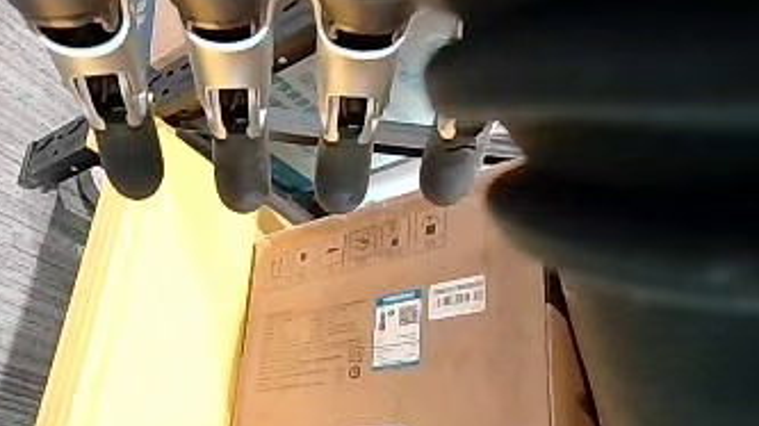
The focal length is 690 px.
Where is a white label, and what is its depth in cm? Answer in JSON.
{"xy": [456, 297], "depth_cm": 50.8}
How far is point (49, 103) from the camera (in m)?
0.723
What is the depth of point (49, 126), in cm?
71.9
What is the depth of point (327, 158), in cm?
16.1
